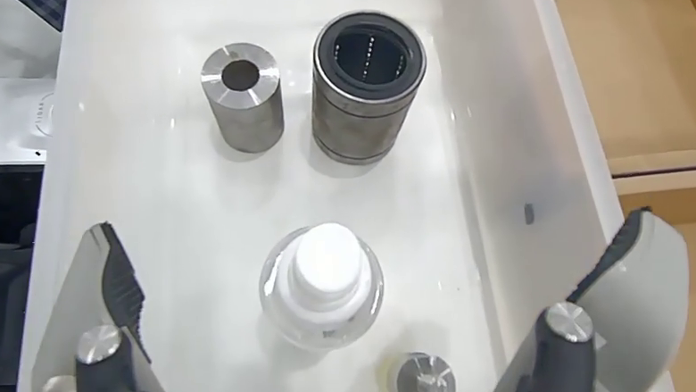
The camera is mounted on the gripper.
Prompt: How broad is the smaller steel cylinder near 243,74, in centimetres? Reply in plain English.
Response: Measured across, the smaller steel cylinder near 243,74 comes to 3.5 cm.

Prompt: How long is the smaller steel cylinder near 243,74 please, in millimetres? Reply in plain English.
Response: At full length, the smaller steel cylinder near 243,74 measures close to 58 mm.

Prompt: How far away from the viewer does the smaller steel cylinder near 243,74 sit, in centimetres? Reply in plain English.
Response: From where the picture was taken, the smaller steel cylinder near 243,74 is about 21.3 cm away.

